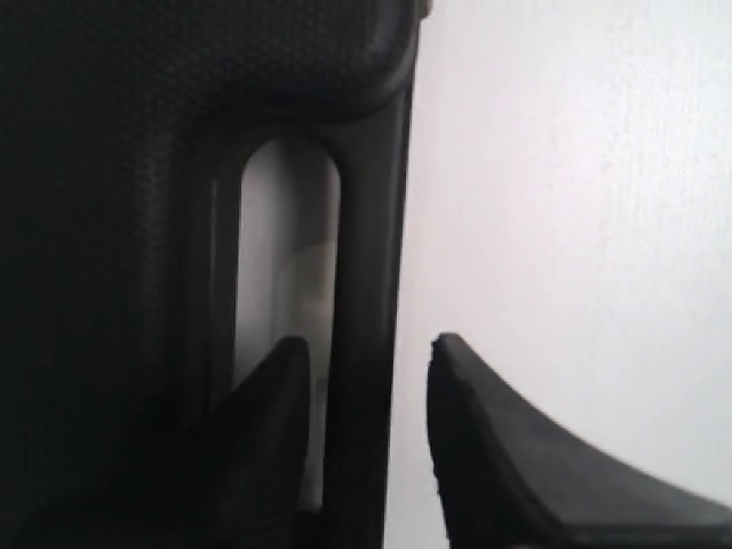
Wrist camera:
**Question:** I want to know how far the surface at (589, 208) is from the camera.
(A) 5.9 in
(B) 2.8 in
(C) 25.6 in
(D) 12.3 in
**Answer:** (A)

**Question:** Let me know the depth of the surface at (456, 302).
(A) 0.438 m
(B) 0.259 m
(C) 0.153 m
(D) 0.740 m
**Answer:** (C)

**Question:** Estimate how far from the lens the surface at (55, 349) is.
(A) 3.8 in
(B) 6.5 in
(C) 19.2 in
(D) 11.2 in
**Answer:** (A)

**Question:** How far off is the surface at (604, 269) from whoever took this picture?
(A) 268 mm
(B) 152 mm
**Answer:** (B)

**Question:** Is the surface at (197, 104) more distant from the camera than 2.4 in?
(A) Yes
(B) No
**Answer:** (A)

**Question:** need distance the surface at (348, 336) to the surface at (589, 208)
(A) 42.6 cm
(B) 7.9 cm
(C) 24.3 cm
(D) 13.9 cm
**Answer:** (B)

